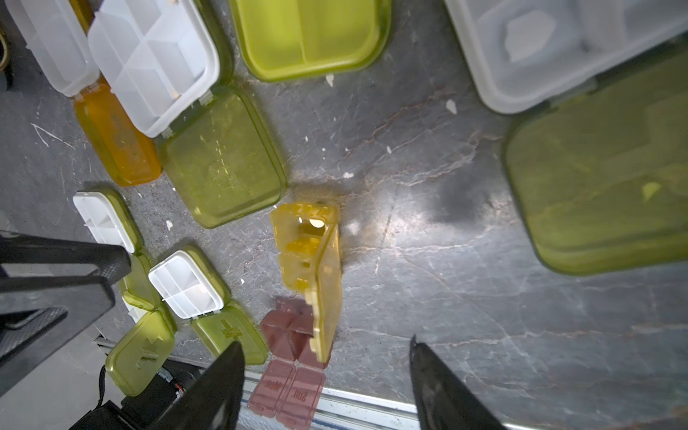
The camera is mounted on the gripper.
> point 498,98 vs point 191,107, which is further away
Point 191,107
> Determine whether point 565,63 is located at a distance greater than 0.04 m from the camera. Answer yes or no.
Yes
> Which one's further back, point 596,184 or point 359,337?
Point 359,337
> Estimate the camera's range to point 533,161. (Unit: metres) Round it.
0.10 m
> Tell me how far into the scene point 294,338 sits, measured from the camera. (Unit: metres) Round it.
0.20 m
